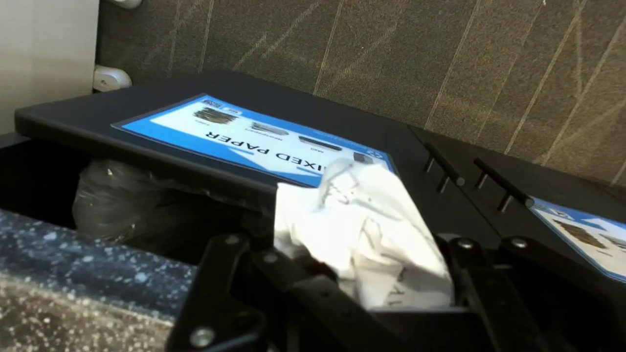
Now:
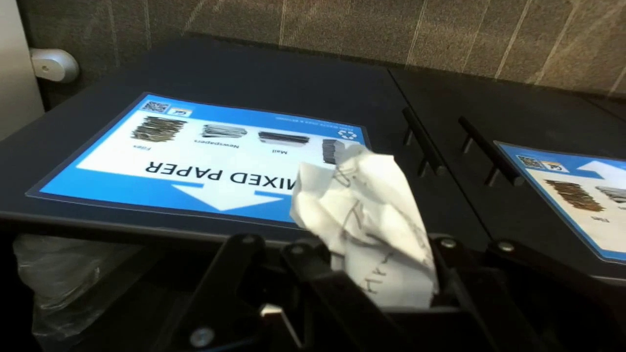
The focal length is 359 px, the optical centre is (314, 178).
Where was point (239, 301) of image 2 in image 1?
on the gripper
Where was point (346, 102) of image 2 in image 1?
[373, 137]
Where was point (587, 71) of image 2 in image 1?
[590, 160]
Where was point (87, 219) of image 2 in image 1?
[159, 151]
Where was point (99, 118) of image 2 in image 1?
[167, 99]
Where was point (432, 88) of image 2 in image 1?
[448, 145]
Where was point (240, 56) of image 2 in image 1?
[282, 92]
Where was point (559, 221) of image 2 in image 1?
[566, 245]
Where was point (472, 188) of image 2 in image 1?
[486, 209]
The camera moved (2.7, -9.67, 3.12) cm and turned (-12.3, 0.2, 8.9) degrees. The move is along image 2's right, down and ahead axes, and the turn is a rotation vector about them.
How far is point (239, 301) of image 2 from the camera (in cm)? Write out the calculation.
Same point in image 1: it moves with the camera, so can't triangulate
Depth by eye: about 9.8 cm
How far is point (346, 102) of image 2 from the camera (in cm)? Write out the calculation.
Same point in image 1: (373, 137)
Lens distortion: small
With the camera's turn undone = (373, 137) rotated by (12.3, -0.2, -8.9) degrees = (361, 47)
Parallax in y = 47 - 102 = -55 px
Pixels from centre = 47 - 178 = -131 px
Depth = (focal length * move down - pixels from centre * move ahead) / parallax = (359 * (-9.67) - (-131) * 3.12) / (-55) = (-3471.53 - (-408.72)) / (-55) = -3062.81 / (-55) = 55.7 cm
